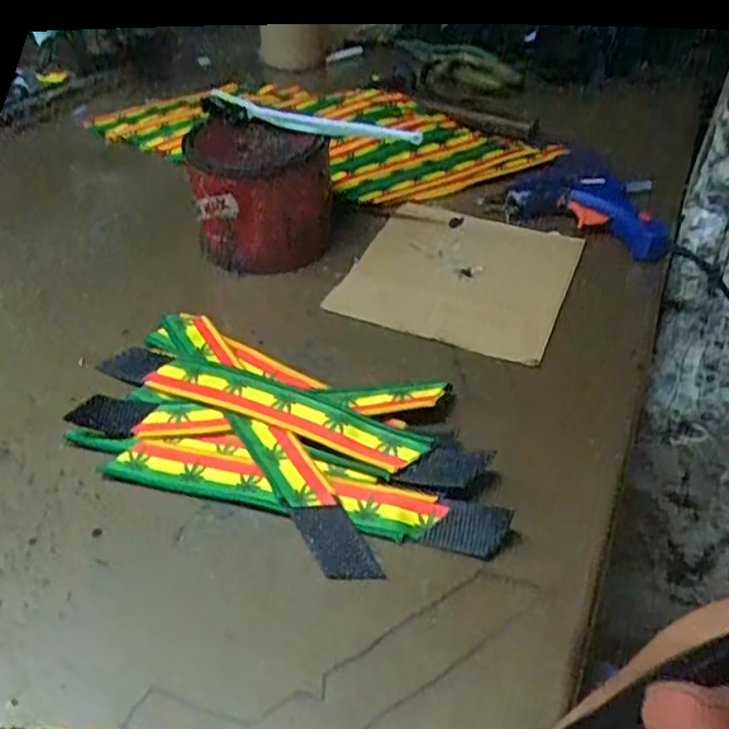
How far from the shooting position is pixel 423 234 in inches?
22.33

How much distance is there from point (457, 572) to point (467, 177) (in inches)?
15.10

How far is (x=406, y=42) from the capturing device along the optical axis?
844mm

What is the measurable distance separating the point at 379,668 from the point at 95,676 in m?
0.125

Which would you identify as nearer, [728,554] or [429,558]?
[429,558]

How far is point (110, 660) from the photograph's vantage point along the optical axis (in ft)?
1.035

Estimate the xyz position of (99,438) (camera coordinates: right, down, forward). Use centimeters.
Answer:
(-15.1, 4.2, 40.2)

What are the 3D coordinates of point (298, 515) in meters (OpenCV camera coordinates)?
(-0.034, 0.078, 0.363)

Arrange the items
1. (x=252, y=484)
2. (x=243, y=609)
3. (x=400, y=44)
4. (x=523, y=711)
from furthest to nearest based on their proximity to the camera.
1. (x=400, y=44)
2. (x=252, y=484)
3. (x=243, y=609)
4. (x=523, y=711)

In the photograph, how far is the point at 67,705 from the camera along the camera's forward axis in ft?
0.979

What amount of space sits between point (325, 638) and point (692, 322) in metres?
0.429

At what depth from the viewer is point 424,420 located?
41.2 cm

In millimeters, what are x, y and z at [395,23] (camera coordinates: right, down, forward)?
(37, -411, 850)

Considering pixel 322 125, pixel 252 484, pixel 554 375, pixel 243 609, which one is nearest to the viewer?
pixel 243 609

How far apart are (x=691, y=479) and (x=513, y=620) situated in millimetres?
397

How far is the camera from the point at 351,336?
1.558ft

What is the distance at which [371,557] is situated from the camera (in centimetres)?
35.3

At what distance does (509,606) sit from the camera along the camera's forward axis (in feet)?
1.091

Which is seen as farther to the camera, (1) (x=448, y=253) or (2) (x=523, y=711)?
(1) (x=448, y=253)

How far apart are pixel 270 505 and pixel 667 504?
1.532ft

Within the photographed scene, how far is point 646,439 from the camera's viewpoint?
64.4 centimetres

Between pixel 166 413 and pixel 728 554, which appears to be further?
pixel 728 554

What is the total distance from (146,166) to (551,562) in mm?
521
